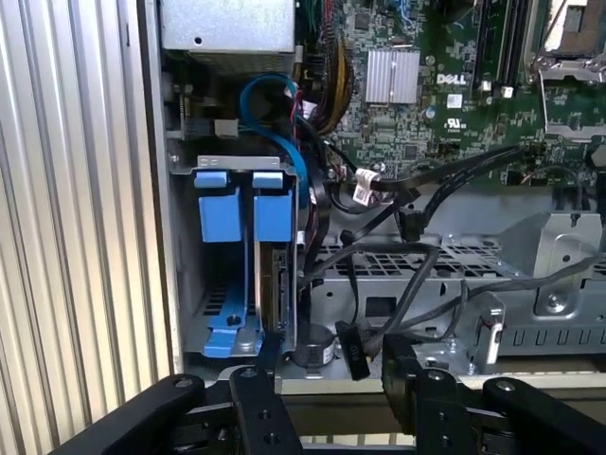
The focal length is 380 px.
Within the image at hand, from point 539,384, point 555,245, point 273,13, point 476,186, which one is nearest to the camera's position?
point 273,13

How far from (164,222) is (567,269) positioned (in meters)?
0.261

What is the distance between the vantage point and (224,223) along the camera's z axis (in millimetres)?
209

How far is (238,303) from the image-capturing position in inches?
11.18

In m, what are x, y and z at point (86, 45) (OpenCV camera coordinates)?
(-0.188, -0.161, 0.321)

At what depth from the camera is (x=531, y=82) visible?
1.067 ft

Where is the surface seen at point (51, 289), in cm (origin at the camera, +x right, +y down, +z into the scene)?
(-25.4, 5.8, 37.3)

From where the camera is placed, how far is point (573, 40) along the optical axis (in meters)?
0.317

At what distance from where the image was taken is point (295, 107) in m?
0.237

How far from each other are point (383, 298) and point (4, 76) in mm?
374

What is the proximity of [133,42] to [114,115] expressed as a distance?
65 millimetres

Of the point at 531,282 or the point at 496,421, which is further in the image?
the point at 531,282

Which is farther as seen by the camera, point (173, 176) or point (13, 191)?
point (13, 191)

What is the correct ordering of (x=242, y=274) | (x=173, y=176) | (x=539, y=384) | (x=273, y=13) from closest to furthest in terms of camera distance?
(x=273, y=13), (x=173, y=176), (x=539, y=384), (x=242, y=274)

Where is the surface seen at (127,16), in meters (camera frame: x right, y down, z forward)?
(-0.151, -0.184, 0.318)

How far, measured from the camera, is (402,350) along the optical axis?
0.130 m

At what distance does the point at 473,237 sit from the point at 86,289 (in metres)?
0.396

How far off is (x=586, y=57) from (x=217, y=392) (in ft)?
1.300

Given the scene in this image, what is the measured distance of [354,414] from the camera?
9.14 inches

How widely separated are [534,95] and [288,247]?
0.899ft

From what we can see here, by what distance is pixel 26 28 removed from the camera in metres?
0.314

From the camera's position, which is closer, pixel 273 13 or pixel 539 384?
pixel 273 13

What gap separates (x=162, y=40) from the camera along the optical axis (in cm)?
17.5
